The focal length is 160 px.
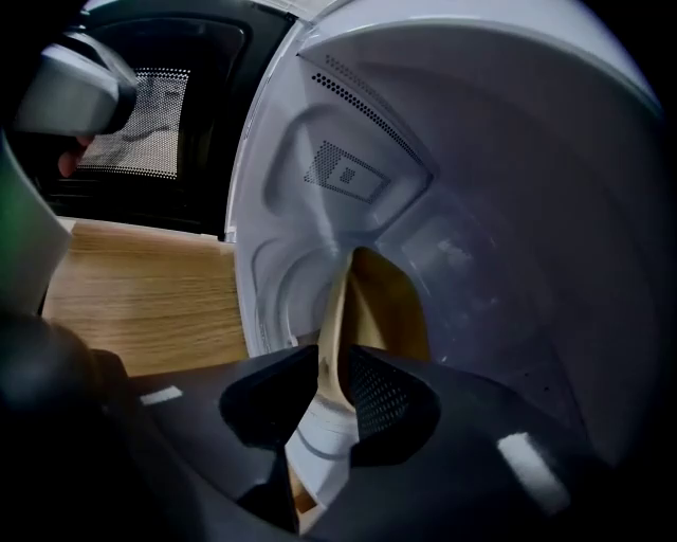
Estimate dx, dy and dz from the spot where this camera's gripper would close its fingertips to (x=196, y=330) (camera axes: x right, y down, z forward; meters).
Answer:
(-0.138, 0.012, 0.020)

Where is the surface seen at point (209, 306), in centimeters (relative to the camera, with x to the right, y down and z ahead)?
(-14.0, 4.3, 14.6)

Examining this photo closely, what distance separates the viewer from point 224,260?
7.04 inches

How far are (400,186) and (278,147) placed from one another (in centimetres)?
19.7

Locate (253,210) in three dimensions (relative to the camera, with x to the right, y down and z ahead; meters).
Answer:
(-0.091, -0.062, 0.155)

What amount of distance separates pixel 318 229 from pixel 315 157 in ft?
0.32

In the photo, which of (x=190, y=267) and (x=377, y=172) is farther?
(x=377, y=172)

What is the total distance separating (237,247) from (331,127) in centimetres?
16.3

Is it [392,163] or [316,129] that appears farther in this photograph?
[392,163]

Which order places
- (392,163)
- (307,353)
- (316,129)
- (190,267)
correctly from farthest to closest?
1. (392,163)
2. (190,267)
3. (316,129)
4. (307,353)

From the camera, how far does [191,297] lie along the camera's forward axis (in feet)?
0.45

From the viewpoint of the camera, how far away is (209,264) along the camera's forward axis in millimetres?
166

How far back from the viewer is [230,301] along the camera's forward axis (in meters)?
0.16

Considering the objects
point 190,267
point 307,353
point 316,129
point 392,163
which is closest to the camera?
point 307,353

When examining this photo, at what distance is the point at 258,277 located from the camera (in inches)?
6.08

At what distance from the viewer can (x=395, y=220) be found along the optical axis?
0.29 metres

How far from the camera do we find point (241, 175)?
12.3 centimetres

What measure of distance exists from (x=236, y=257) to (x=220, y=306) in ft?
0.19

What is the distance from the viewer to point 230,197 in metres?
0.14

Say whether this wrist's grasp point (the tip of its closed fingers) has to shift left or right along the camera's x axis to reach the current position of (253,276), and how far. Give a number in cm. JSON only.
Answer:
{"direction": "left", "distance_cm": 7.9}

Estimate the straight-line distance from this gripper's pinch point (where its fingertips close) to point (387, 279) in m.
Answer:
0.10

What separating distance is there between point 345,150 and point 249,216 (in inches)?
5.18

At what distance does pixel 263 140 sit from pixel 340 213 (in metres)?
0.15

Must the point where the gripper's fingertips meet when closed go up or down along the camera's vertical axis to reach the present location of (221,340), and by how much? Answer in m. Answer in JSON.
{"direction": "down", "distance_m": 0.024}

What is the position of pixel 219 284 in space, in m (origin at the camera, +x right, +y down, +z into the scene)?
(-0.139, 0.020, 0.163)

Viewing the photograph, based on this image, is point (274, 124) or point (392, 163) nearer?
point (274, 124)

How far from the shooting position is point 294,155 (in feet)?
0.45
